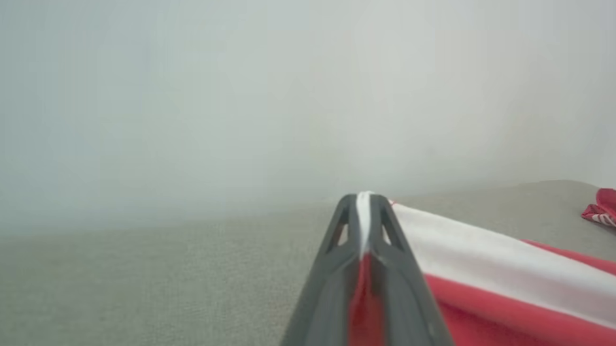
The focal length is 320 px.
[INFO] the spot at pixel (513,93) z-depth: 24 inches
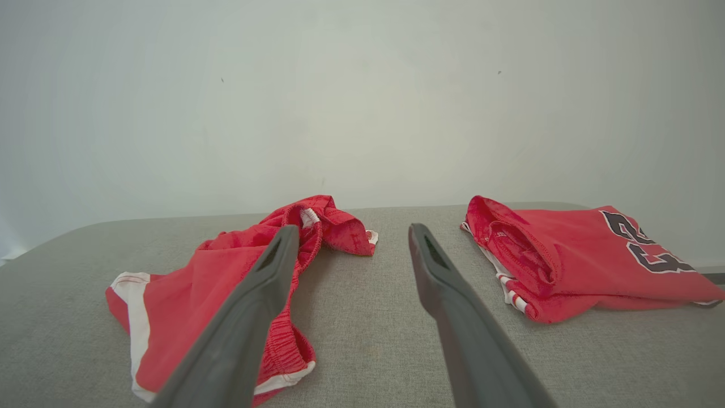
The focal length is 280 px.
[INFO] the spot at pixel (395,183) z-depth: 25 inches
